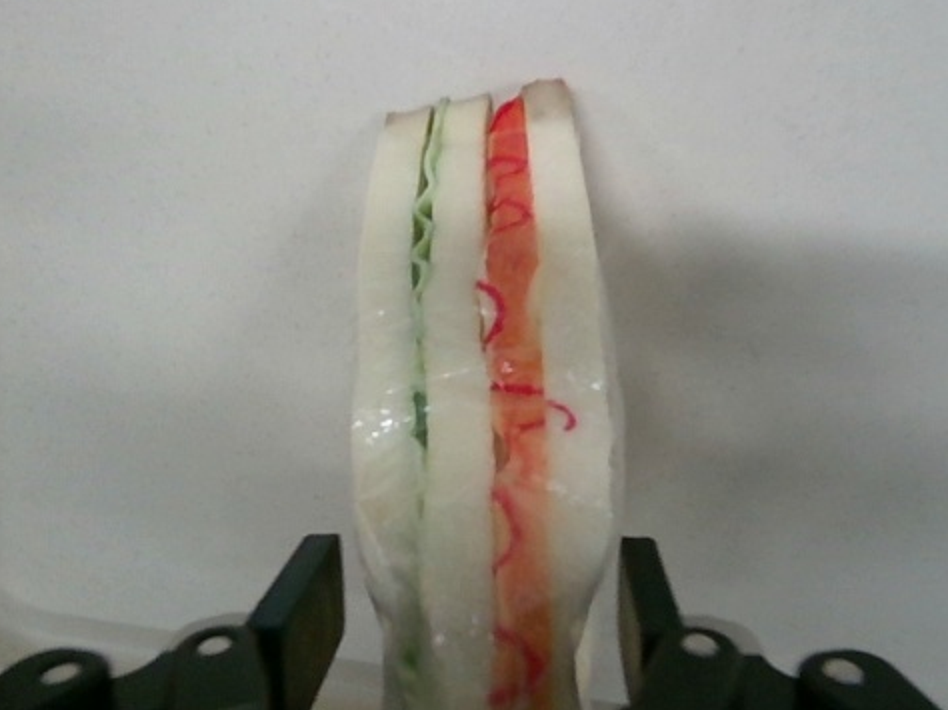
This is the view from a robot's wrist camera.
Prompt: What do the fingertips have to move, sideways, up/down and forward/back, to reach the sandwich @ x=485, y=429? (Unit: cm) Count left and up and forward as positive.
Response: (-0.2, 3.8, -2.3)

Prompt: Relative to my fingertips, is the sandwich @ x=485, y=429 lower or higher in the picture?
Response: higher

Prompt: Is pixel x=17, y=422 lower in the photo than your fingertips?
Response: no

